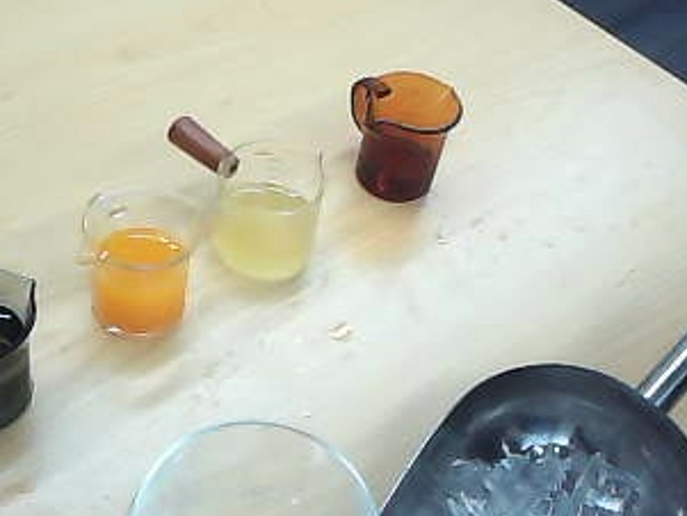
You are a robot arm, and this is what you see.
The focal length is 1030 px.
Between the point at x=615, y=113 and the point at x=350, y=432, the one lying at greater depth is the point at x=615, y=113.
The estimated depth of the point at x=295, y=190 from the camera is 602 mm.
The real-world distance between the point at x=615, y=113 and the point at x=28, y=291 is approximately 454 mm.
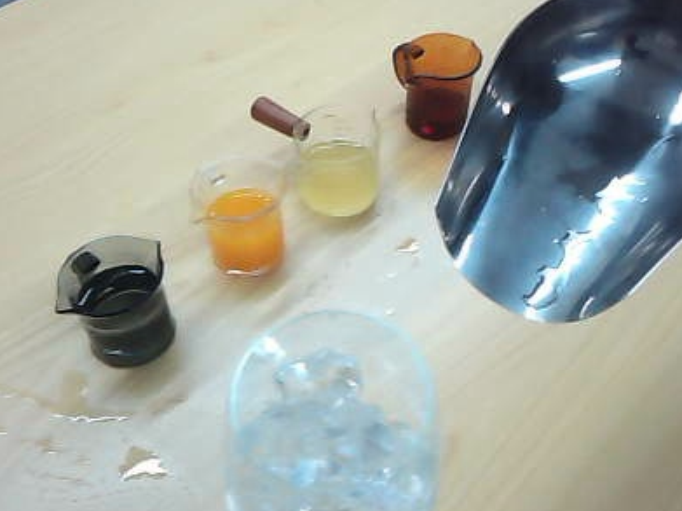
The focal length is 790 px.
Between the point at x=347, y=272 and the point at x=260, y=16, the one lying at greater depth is the point at x=260, y=16.
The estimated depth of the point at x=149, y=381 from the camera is 485 mm.
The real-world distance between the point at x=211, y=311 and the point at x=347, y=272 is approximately 93 mm.
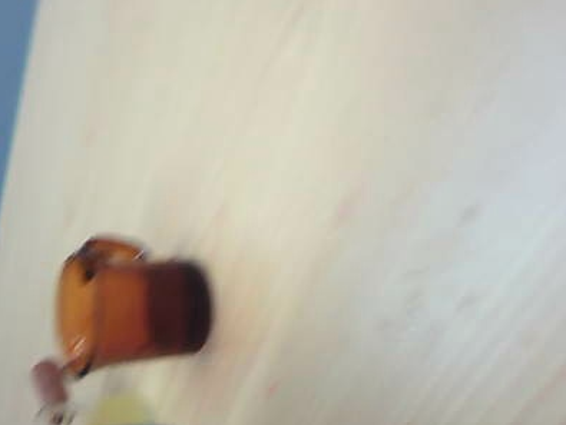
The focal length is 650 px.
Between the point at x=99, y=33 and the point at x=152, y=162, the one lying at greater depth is the point at x=99, y=33.
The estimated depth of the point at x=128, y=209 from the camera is 415 mm.
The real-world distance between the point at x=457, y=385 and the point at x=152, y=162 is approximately 240 mm.
